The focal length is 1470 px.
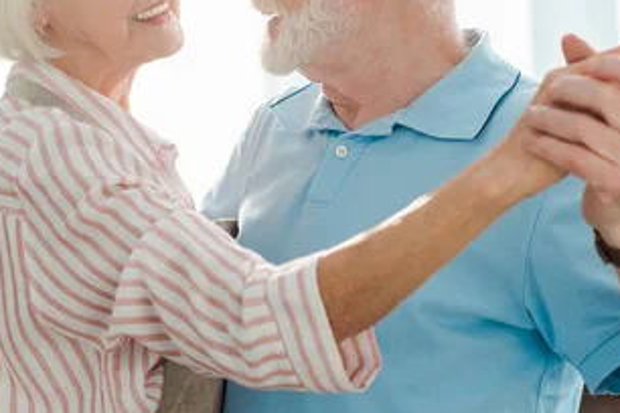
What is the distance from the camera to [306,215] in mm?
1617

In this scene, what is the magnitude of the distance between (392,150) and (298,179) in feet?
0.41

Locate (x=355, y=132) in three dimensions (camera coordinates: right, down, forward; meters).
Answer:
(0.05, -0.08, 1.67)

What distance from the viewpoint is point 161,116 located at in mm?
4053

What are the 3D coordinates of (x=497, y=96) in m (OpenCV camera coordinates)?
(0.21, -0.12, 1.62)

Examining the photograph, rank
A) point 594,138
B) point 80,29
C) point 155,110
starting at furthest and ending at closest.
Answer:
1. point 155,110
2. point 80,29
3. point 594,138

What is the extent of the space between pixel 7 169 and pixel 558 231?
21.6 inches

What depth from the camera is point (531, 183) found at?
47.4 inches

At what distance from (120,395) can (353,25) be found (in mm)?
587

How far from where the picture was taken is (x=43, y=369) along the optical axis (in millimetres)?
1316

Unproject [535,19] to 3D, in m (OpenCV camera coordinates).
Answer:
(0.69, -0.57, 4.49)

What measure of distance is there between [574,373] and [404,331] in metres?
0.21

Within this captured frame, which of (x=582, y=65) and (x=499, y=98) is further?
(x=499, y=98)

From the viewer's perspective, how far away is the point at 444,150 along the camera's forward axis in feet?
5.21

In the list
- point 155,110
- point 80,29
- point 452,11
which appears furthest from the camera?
point 155,110

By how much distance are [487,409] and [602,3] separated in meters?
3.25

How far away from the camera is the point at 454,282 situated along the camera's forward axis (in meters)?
1.51

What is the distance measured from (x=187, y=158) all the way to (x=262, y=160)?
243 centimetres

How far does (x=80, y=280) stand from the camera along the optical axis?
4.09 feet

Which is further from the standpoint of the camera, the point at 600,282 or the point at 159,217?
the point at 600,282

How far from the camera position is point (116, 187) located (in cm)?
125

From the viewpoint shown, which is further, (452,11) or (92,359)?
(452,11)

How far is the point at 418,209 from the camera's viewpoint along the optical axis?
1182 mm
